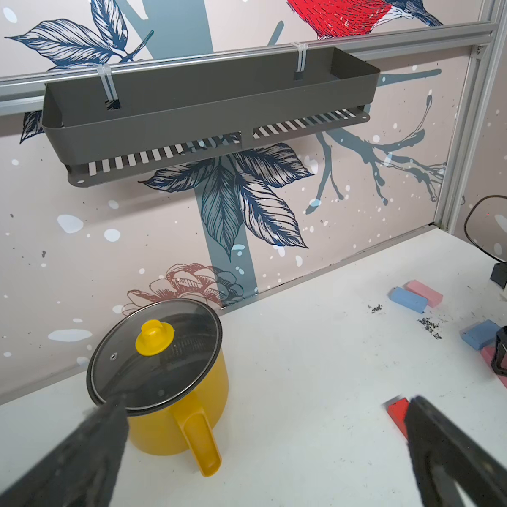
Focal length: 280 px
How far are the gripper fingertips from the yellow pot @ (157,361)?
30 cm
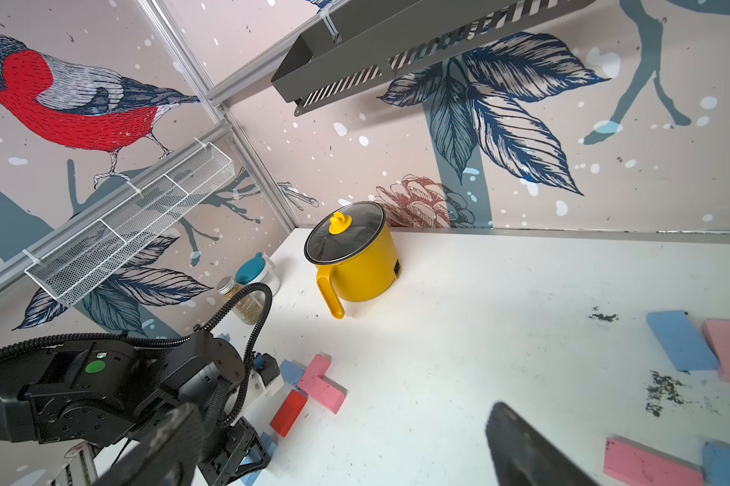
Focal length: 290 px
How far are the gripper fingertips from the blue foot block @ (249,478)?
43 cm
